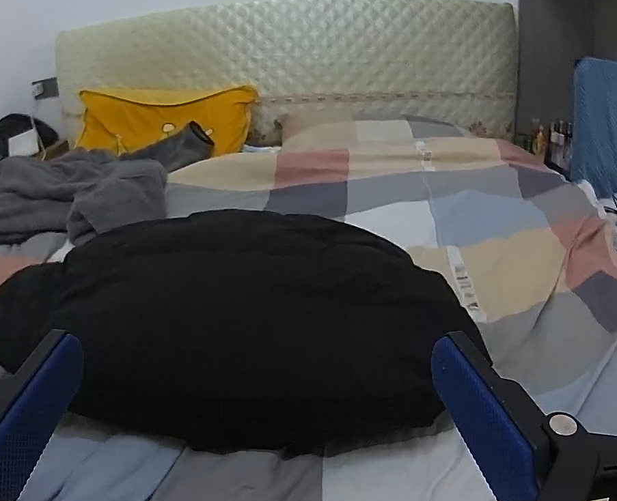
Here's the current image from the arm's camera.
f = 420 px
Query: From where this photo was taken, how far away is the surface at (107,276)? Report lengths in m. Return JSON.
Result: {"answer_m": 0.406}
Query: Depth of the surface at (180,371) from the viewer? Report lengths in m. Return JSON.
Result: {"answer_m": 0.348}
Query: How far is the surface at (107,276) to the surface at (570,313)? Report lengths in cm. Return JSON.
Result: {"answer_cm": 61.6}
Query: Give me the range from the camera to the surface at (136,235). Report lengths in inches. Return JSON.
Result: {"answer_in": 19.1}
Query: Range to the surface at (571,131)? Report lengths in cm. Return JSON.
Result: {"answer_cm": 138.8}
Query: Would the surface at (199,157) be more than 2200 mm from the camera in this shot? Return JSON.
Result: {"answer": false}
